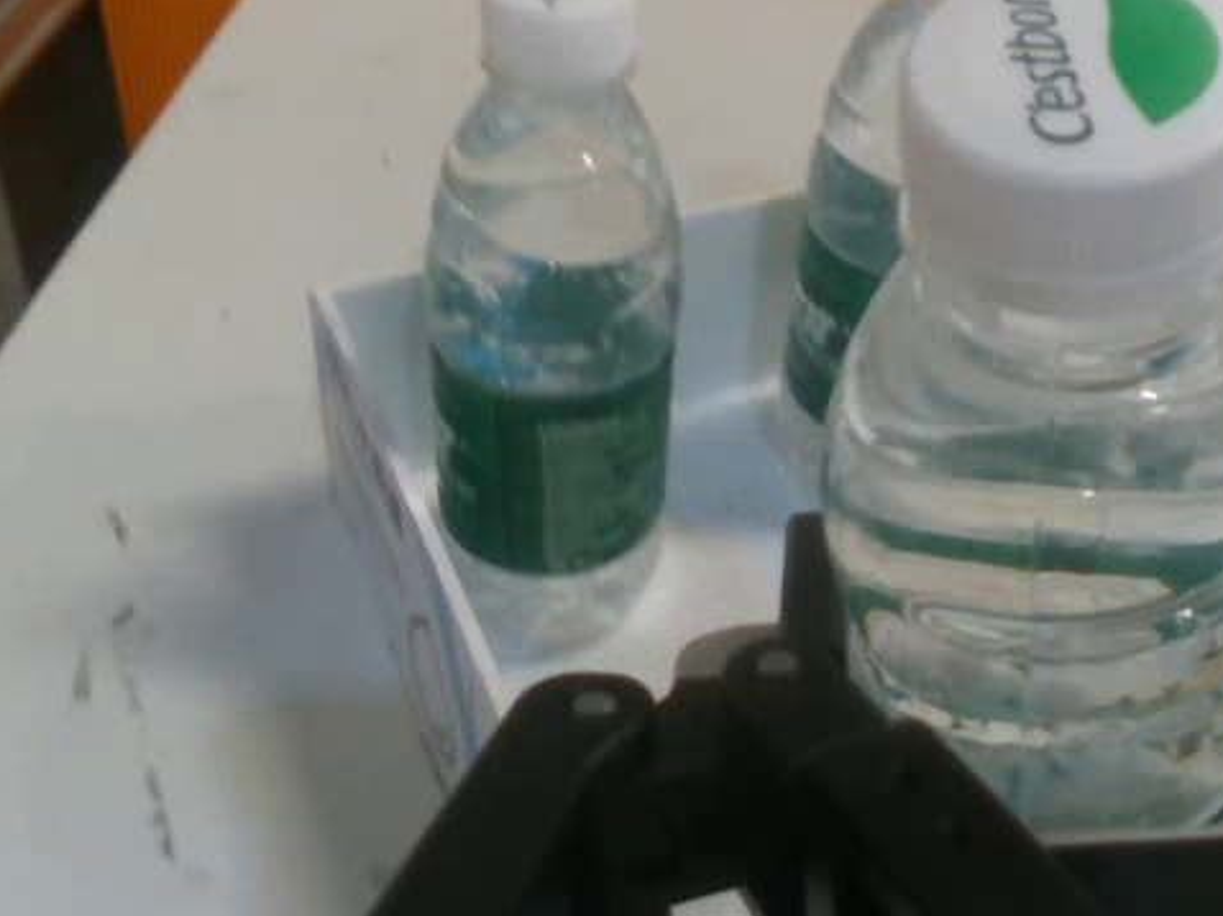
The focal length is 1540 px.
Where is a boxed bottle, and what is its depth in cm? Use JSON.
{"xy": [548, 323], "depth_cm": 34.5}
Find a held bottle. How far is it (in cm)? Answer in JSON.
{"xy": [1075, 451], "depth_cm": 14.4}
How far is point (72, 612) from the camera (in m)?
0.413
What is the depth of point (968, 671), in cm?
15.7
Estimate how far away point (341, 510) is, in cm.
44.6
